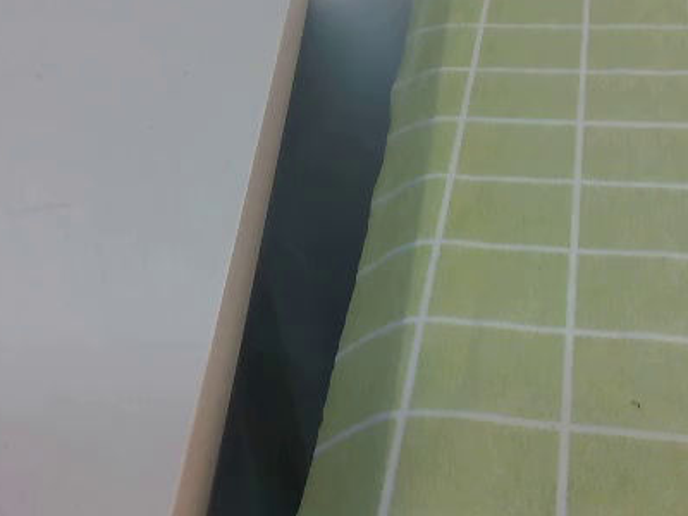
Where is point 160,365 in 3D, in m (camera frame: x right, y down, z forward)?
(-0.065, 0.038, 0.374)

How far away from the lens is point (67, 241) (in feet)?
1.419

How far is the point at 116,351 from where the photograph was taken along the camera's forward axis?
1.251 feet

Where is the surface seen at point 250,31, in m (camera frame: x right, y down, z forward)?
(-0.050, -0.120, 0.551)

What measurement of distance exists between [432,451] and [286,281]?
18.67 inches

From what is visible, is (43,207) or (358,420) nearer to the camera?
(358,420)

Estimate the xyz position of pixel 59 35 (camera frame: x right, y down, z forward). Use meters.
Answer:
(-0.154, -0.121, 0.569)

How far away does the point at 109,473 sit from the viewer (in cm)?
34.0

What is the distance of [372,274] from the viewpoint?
37.9 centimetres

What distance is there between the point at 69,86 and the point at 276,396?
1.172 ft

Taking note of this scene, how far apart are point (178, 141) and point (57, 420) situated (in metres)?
0.164

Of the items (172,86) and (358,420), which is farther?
(172,86)

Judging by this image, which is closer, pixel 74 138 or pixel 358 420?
pixel 358 420

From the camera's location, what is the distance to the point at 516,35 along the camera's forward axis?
48.4 centimetres

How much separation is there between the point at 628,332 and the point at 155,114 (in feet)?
0.861

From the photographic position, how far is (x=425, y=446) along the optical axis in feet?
1.016

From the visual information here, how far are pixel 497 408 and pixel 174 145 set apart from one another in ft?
0.740

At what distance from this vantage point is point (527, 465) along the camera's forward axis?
0.984 ft

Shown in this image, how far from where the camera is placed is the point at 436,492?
0.297 meters

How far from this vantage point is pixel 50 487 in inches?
13.28

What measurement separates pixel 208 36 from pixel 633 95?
232 millimetres
